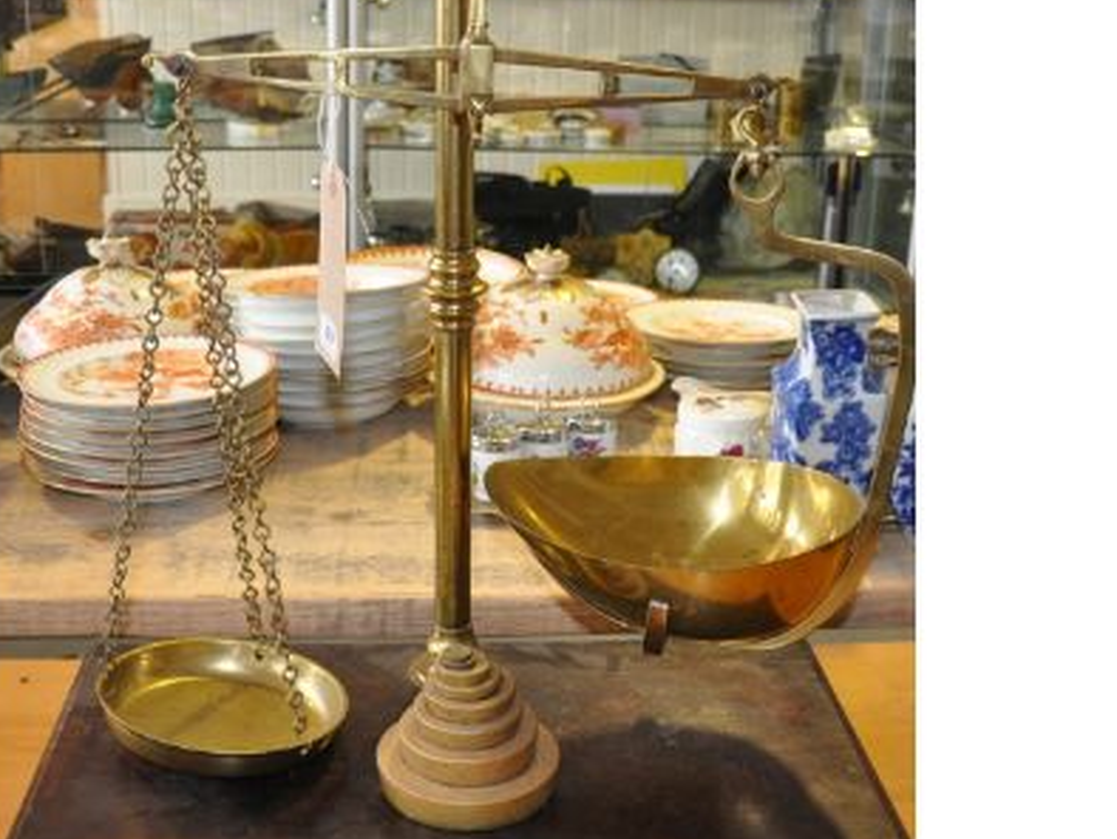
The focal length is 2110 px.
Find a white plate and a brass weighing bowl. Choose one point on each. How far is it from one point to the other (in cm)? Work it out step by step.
White plate: at (123, 375), depth ≈ 185.9 cm
Brass weighing bowl: at (690, 542), depth ≈ 150.9 cm
Gap in the image plane ≈ 47.4 cm
Depth gap = 185.9 - 150.9 = 35.0 cm
Total distance = sqrt(gap in the image plane^2 + depth gap^2) = sqrt(47.4^2 + 35.0^2) = 58.9 cm
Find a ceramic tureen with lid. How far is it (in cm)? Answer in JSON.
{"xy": [557, 344], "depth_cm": 194.7}
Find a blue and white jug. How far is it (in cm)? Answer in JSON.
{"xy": [837, 395], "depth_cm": 173.9}
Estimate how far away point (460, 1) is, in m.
1.347
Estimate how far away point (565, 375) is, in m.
1.947
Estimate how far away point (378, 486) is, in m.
1.834
